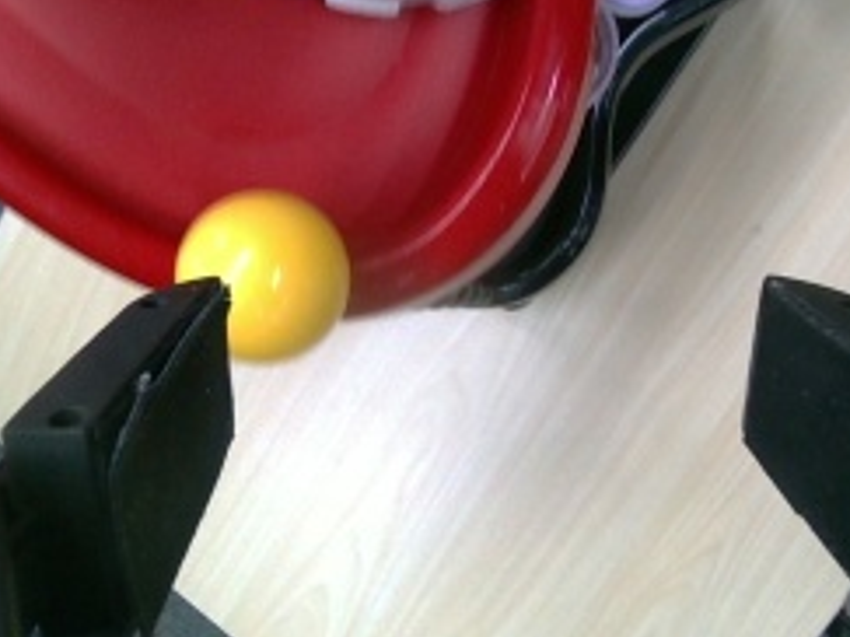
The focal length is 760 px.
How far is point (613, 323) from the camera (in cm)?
45.3
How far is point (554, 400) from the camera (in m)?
0.461
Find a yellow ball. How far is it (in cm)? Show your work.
Location: (267, 274)
Edge pixels: (217, 201), (318, 340)
Size in the image = √((318 − 217)² + (340 − 201)²) = 172 px
True size ≈ 3.1 cm
Distance from the camera = focal length × true size / size in the image = 760 × 3.1 / 172 = 13.7 cm
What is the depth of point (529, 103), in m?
0.149
